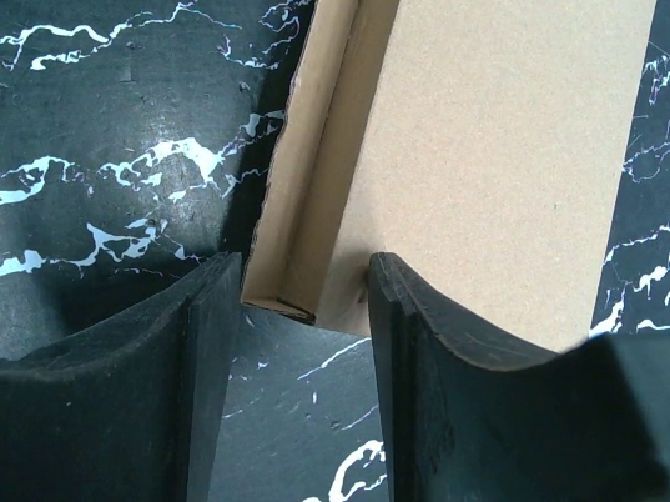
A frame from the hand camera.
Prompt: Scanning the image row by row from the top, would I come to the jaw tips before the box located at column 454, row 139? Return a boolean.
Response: False.

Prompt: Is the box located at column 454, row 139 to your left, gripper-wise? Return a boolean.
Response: false

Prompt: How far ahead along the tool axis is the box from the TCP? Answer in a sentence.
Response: Projected onto the approach axis, the distance from the fingertips to the box comes to 1.5 inches.

